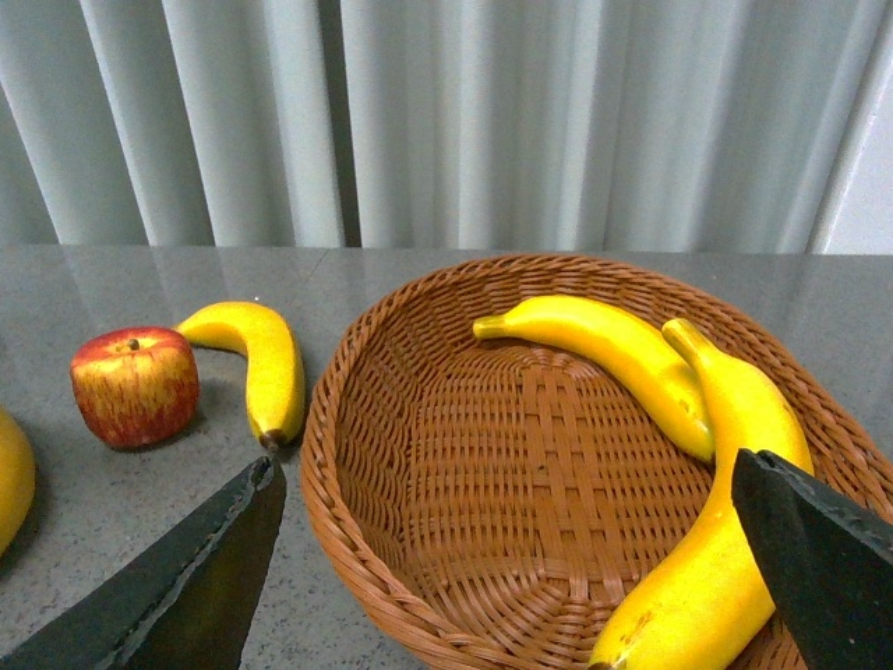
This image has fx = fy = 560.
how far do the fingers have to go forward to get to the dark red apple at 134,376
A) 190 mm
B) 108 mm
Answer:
A
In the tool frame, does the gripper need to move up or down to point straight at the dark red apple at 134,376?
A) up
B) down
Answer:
B
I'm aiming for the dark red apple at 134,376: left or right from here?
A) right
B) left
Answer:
B
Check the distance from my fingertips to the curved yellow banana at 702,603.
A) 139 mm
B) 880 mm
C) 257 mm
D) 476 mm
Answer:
A
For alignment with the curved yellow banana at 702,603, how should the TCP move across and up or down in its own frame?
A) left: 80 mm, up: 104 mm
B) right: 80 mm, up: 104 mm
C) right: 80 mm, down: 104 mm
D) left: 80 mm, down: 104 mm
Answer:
C
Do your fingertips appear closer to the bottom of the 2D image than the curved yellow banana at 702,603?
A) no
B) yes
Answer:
A
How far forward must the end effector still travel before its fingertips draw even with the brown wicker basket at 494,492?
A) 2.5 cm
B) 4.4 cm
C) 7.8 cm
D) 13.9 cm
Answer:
D
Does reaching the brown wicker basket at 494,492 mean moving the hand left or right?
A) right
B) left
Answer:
A
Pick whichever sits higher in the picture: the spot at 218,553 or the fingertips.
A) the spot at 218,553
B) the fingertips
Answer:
B
